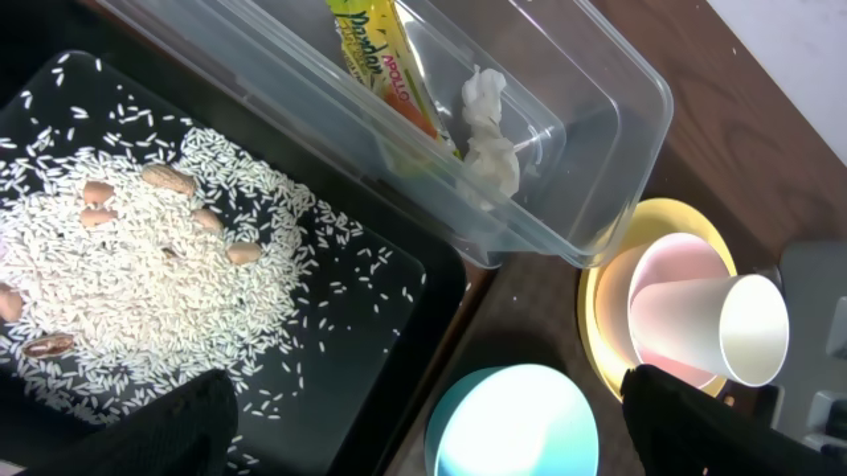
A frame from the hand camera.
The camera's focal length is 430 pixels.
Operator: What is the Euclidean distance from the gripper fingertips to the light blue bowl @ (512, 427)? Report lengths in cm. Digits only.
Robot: 24.2
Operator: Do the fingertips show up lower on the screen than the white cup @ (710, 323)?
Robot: yes
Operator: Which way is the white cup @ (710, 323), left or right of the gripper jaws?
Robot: right
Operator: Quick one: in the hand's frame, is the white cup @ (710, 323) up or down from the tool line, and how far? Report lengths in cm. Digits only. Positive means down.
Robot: 10.1
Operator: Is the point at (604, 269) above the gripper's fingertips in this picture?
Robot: yes
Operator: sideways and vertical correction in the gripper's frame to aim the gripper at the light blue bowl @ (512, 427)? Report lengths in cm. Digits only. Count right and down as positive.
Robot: (6.2, 18.3)
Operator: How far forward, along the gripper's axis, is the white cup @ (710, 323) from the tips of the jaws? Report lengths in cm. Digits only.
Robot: 15.8
